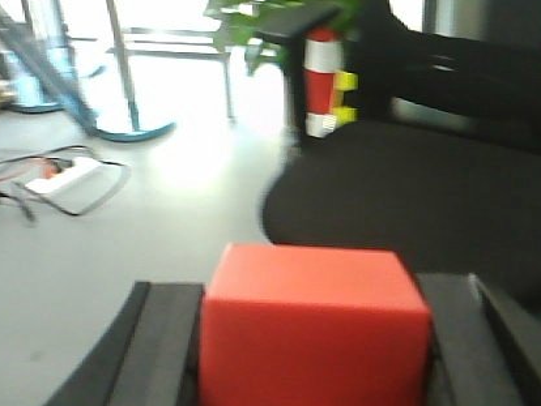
The magnetic block at [314, 364] sits 9.2 centimeters from the camera.
The vector from the office chair at [439, 196] to the magnetic block at [314, 364] has a length of 99.9 centimeters.
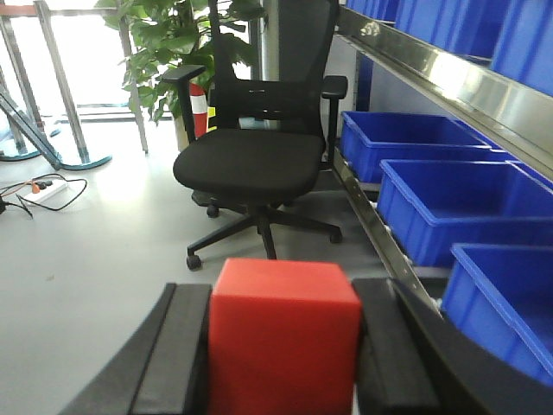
The polished steel shelf rail at [449, 73] sits 84.5 centimeters from the camera.
The vector from the magnetic block at [284, 347] to the polished steel shelf rail at [449, 73] has a length of 86.9 centimeters.
